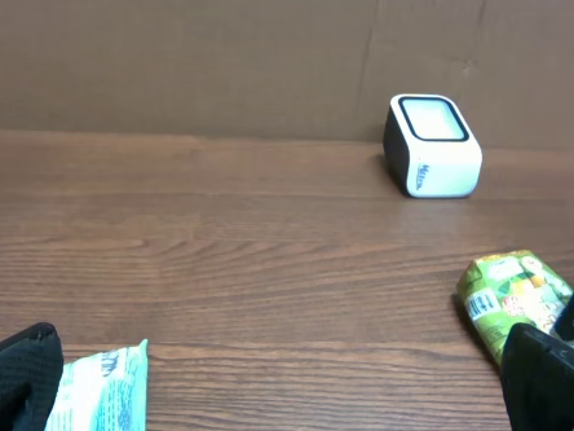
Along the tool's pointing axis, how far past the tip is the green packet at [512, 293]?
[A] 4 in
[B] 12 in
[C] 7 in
C

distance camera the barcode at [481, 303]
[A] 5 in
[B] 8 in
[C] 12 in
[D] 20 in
C

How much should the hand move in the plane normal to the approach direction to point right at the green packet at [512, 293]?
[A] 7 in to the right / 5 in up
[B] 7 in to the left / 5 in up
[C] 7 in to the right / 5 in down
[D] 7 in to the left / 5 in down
C

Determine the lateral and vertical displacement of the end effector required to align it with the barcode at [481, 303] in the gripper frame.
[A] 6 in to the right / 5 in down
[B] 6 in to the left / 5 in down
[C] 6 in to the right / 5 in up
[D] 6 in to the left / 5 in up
A

